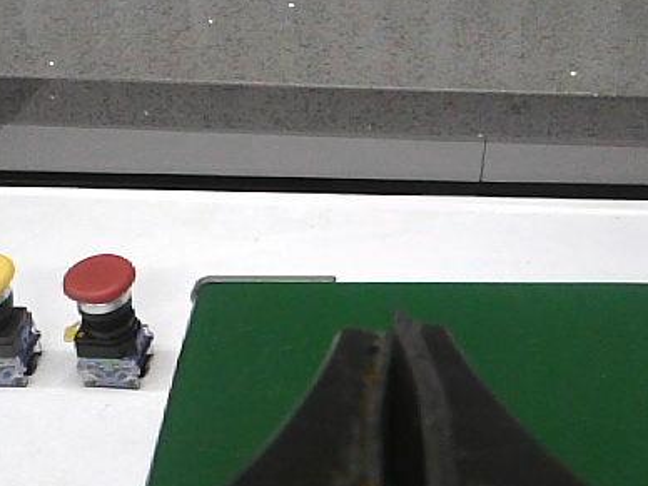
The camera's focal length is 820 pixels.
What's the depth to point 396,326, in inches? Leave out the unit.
5.0
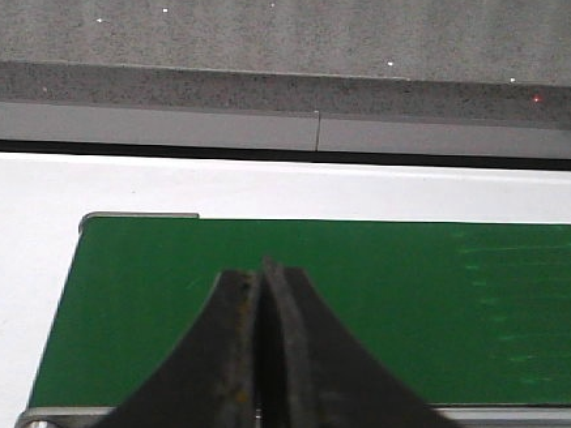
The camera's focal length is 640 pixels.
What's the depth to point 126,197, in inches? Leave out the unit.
22.4
